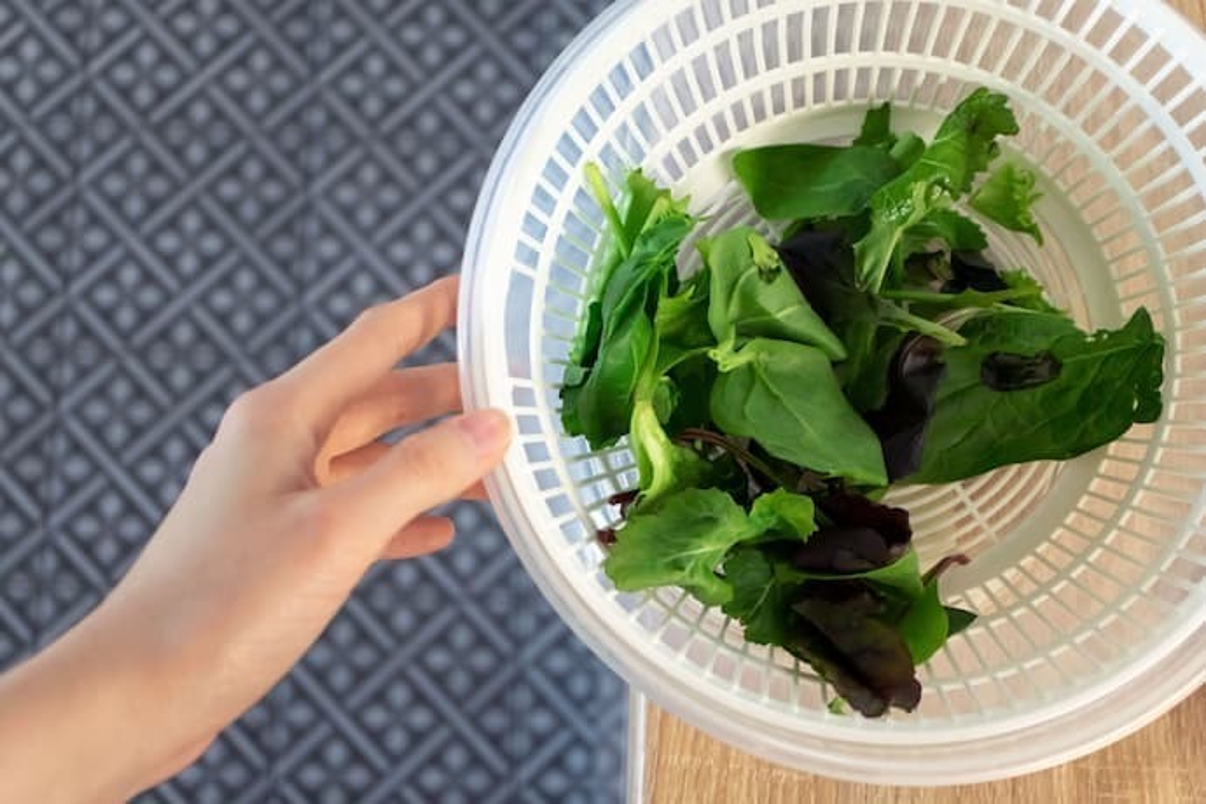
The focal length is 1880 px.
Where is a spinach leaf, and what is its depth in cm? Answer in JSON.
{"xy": [1044, 409], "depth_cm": 63.3}
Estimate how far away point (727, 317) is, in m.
0.61
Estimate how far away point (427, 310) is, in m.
0.68
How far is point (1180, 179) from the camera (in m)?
0.65
